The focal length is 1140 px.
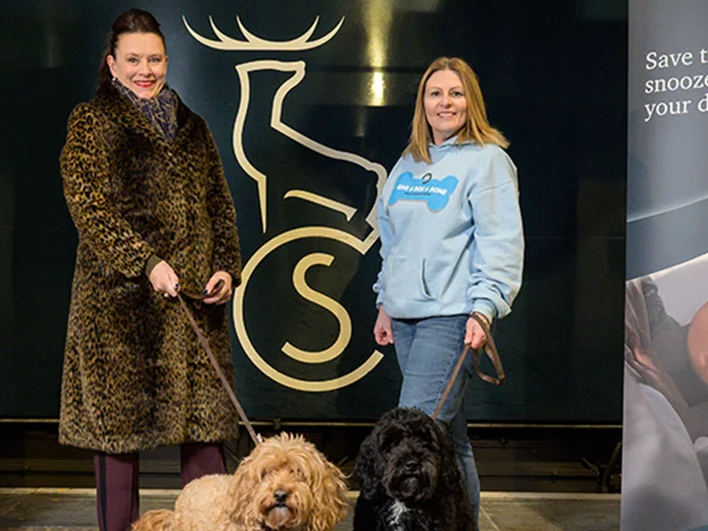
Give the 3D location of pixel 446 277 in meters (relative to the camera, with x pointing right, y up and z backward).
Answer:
(0.28, -0.04, -3.47)

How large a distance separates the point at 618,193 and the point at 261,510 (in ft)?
9.41

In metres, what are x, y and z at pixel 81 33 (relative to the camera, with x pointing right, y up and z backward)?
(-1.18, 1.01, -4.90)

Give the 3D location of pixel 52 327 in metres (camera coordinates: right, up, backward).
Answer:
(-1.33, -0.27, -4.95)

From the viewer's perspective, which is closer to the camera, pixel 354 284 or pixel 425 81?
pixel 425 81

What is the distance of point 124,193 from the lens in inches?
142

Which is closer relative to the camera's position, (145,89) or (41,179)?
(145,89)

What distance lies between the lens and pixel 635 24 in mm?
4064

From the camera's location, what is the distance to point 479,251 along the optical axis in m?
3.45

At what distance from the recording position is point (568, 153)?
5006 mm

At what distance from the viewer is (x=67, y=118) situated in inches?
195

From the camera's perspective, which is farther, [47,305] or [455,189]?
[47,305]

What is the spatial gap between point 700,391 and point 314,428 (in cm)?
197

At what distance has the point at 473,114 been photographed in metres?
3.54

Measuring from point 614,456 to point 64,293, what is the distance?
265 cm

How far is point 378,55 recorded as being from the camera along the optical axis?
493 cm

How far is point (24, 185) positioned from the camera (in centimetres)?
493

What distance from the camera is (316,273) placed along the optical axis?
4912 mm

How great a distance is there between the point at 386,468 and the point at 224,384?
3.04ft

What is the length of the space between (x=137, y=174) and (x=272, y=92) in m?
1.40

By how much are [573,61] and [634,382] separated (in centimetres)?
161
